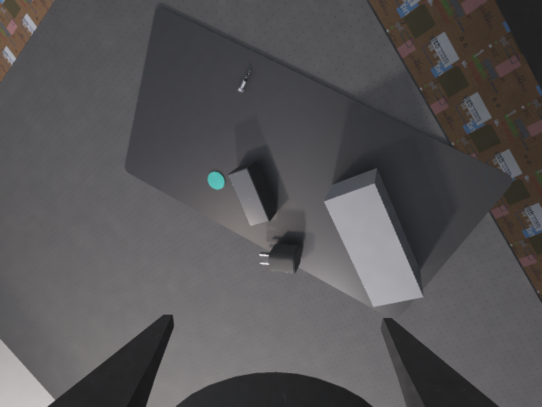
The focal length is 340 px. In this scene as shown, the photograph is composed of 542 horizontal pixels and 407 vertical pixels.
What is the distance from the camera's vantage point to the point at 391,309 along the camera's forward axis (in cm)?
44.9

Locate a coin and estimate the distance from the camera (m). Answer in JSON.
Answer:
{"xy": [216, 180], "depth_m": 0.456}

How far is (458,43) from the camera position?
1.053 m

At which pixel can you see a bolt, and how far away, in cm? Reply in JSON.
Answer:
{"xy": [244, 82], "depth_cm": 39.2}

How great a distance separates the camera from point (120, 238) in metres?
0.560

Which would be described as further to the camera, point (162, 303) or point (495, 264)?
point (162, 303)

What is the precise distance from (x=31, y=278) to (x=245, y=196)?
21.23 inches

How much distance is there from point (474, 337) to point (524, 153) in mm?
941

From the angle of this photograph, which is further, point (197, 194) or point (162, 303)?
point (162, 303)

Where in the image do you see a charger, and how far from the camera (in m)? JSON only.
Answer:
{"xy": [283, 258], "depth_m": 0.431}

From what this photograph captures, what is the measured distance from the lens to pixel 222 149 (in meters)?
0.439

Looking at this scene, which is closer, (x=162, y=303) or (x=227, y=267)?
(x=227, y=267)

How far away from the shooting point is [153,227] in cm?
52.9

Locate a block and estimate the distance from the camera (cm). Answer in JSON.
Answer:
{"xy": [252, 193], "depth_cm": 41.3}

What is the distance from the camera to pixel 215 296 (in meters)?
0.542

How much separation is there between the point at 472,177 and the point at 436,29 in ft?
2.998

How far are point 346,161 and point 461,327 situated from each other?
257 millimetres

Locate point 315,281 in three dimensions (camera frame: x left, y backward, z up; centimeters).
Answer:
(-6.1, -47.3, -10.7)

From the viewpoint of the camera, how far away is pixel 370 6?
0.334m

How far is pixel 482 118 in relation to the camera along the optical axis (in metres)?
1.107

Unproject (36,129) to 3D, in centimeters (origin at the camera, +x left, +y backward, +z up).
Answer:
(36.1, -52.8, 11.4)
